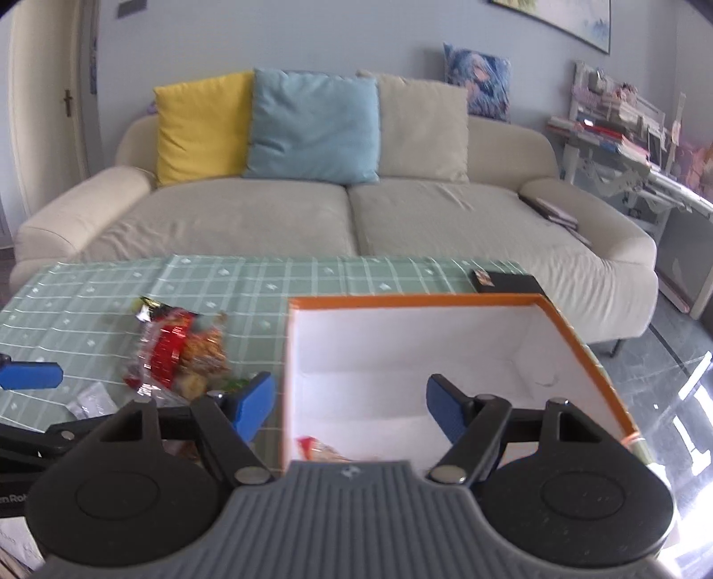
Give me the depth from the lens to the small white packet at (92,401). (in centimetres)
30.5 cm
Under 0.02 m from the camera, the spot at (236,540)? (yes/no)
No
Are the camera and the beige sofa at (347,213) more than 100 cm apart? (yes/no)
No
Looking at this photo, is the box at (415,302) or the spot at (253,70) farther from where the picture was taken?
The spot at (253,70)
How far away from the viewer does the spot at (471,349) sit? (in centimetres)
39.9 cm
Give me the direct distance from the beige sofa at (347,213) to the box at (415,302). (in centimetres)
56.4 cm
